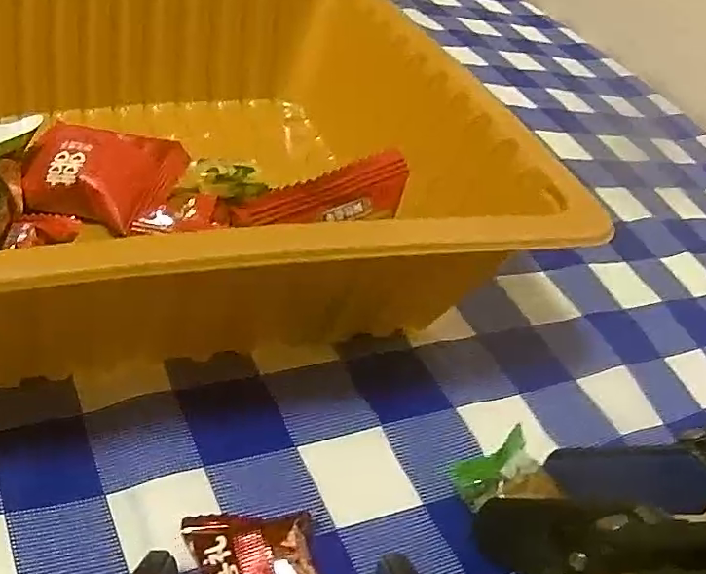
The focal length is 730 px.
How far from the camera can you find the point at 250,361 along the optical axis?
0.727ft

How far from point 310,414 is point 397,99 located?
0.142 metres

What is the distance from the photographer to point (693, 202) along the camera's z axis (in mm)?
409

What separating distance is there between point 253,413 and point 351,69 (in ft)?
0.584

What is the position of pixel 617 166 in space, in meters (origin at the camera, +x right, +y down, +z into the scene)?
(0.157, -0.075, 0.409)

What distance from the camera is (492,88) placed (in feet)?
1.457

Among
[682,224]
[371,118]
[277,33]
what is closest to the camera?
[371,118]

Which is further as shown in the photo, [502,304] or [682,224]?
[682,224]

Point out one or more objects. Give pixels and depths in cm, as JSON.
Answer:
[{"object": "bench", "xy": [643, 243], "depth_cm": 34.7}]

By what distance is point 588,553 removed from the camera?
15.0 cm

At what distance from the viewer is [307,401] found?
215 mm

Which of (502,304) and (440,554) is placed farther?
(502,304)

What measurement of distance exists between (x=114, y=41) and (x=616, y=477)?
0.878ft

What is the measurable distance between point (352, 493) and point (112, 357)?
78mm

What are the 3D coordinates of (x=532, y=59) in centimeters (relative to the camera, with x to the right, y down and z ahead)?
(13.4, -17.1, 51.5)

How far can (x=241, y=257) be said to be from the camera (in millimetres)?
159

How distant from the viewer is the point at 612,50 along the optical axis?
1.903 ft

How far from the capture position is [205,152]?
30.5cm
